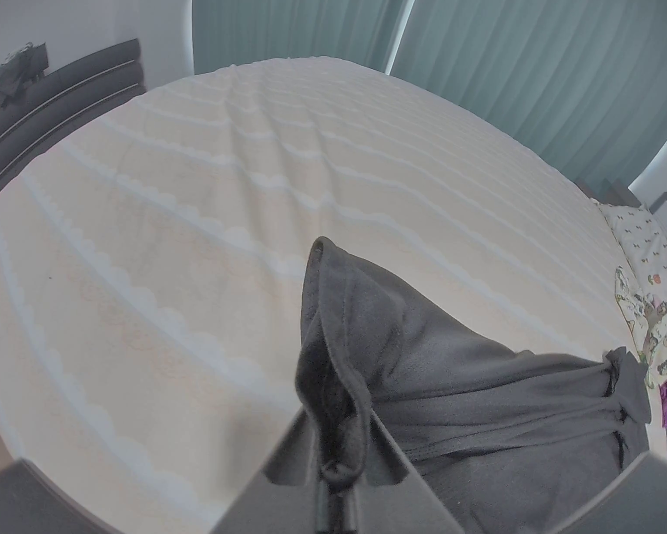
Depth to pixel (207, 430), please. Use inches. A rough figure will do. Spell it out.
Four inches.
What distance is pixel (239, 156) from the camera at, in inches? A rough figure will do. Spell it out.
Nine inches.
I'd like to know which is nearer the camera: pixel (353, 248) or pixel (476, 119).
Pixel (353, 248).
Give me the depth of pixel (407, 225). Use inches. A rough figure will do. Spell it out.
Eight inches.
